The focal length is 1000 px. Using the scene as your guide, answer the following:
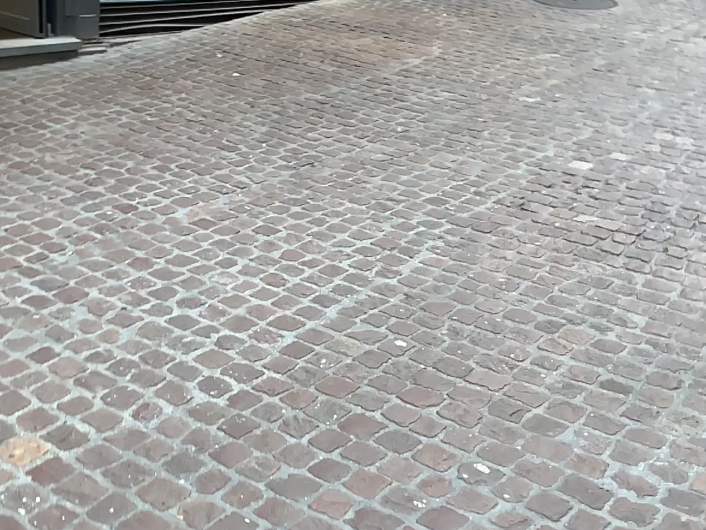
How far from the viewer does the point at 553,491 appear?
236 cm

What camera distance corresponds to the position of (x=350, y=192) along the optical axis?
4.20 meters

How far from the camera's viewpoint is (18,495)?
2212 millimetres

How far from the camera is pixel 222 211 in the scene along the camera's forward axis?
392cm

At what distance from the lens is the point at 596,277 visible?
139 inches

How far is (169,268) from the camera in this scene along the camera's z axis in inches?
134

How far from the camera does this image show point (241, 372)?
9.18 feet

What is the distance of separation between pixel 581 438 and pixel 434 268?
1098 millimetres

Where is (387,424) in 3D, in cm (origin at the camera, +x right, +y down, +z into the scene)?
(9, 41, 259)

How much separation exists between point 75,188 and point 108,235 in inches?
20.7

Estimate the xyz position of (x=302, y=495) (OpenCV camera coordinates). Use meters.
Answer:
(-0.12, 0.53, 2.29)

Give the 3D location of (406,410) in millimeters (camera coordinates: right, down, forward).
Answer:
(141, 384, 2664)

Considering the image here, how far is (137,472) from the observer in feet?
7.65

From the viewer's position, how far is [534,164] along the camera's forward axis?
466 centimetres

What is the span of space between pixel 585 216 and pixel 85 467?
7.98 ft
